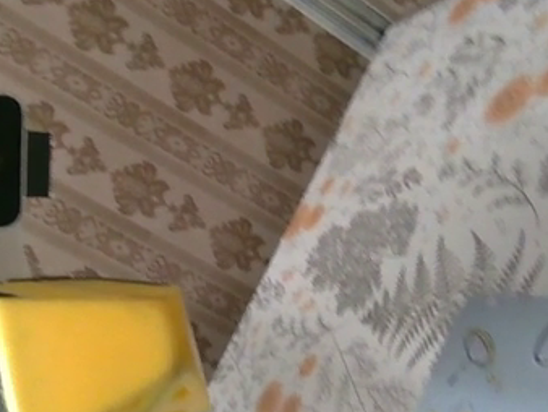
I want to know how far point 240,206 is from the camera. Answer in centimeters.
Around 78.5 cm.
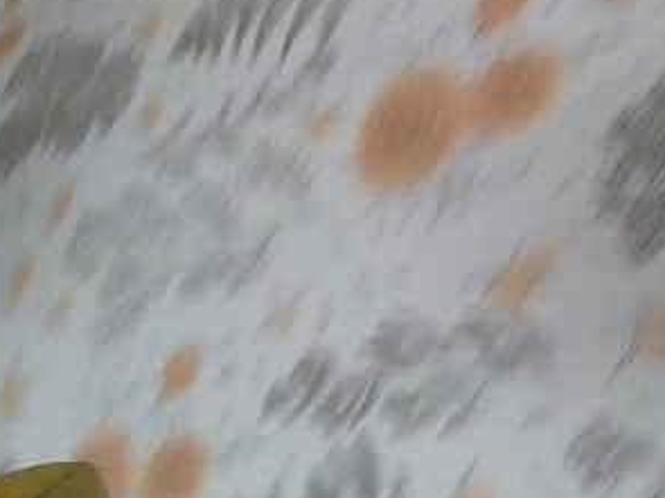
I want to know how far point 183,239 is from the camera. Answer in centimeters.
Around 36.2 cm.
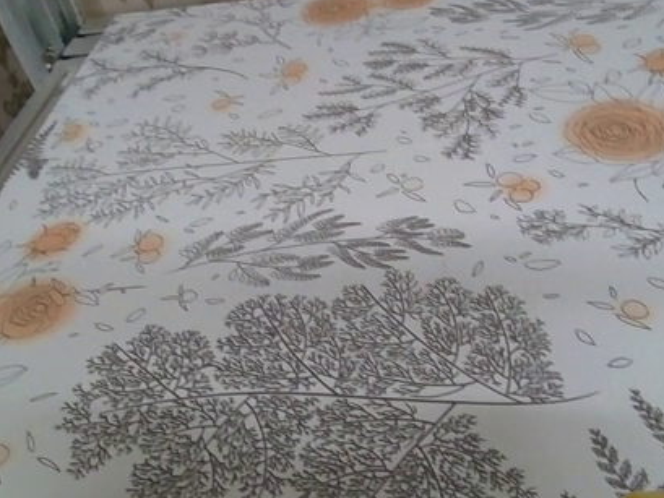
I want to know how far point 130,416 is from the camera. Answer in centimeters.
Around 19.5 cm.
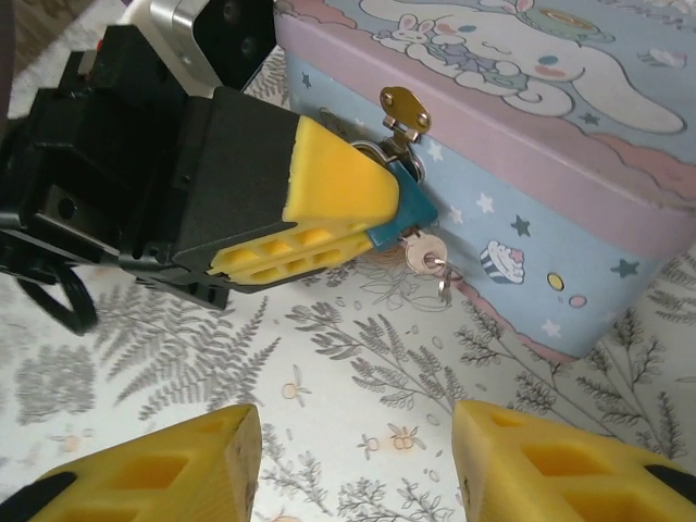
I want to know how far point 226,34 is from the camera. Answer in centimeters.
Around 16.6 cm.
